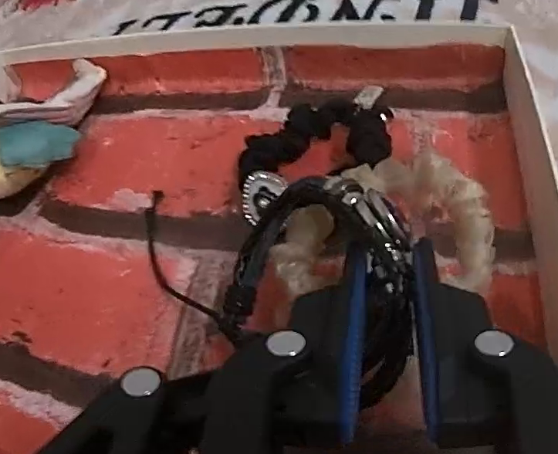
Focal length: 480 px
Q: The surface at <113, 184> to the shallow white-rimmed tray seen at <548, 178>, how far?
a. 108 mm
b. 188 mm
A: b
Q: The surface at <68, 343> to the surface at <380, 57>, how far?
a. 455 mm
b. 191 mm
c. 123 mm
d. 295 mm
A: b
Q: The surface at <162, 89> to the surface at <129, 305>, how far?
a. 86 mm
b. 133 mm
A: b
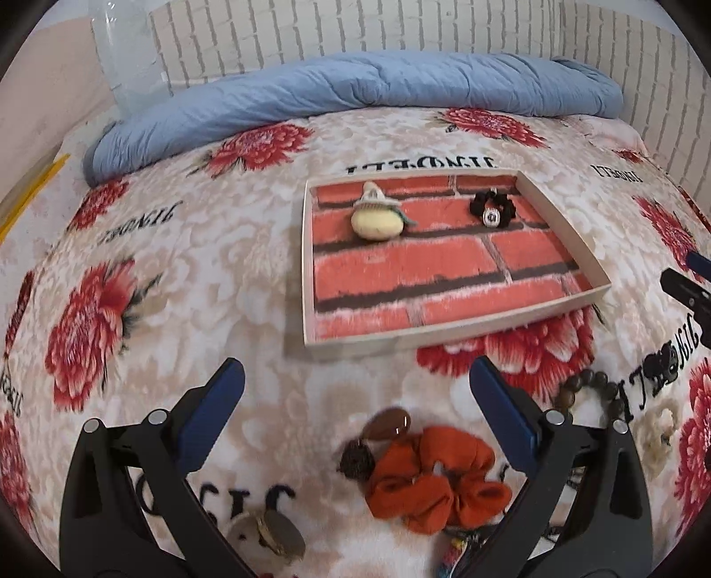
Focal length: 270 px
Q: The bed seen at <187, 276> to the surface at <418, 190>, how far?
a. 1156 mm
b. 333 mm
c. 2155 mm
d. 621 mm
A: b
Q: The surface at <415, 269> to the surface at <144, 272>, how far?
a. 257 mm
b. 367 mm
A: b
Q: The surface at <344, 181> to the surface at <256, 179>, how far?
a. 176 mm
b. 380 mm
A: a
